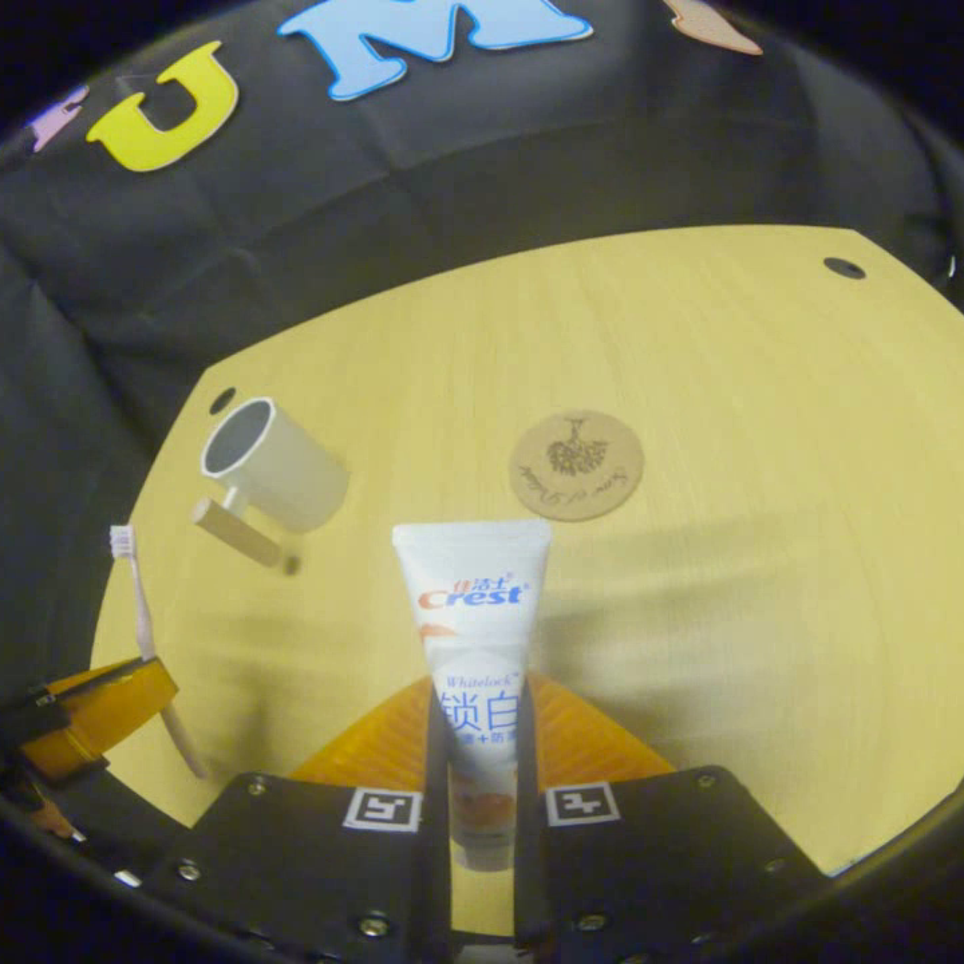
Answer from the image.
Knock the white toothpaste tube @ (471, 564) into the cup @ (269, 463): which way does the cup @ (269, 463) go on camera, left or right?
left
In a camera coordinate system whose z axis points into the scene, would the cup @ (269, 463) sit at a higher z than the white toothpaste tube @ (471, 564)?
yes
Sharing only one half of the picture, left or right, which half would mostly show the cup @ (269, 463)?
left
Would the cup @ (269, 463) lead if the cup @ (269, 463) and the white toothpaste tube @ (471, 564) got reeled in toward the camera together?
no
